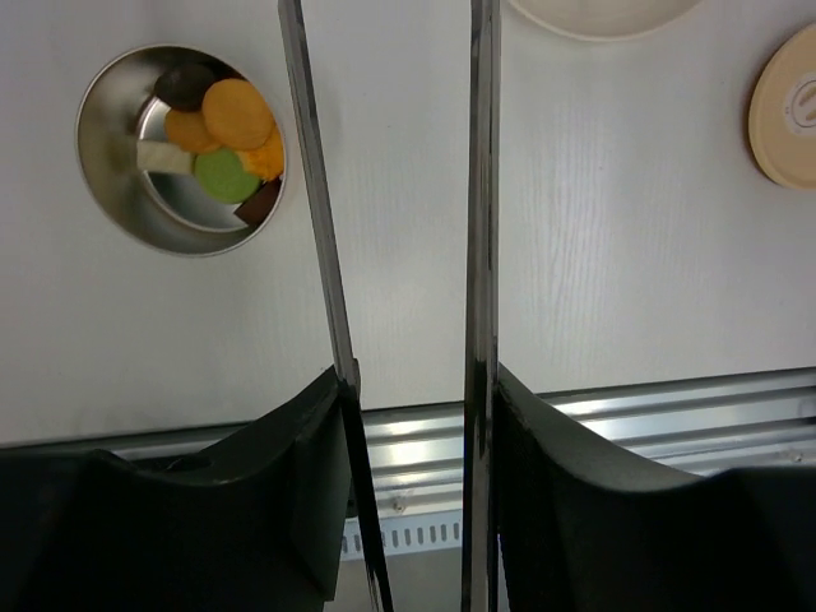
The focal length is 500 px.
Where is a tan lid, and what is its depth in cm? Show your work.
Position in the image: (783, 105)
Edges: (782, 47), (782, 184)
Span in pixels = 184 - 47 = 137 px
Actual span: about 9.0 cm
Distance from the camera = focal length * actual span / span in pixels = 500 * 9.0 / 137 = 32.8 cm
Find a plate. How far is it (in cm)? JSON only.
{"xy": [584, 19], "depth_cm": 32.2}
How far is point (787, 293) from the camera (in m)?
0.396
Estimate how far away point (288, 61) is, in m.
0.322
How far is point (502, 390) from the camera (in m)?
0.115
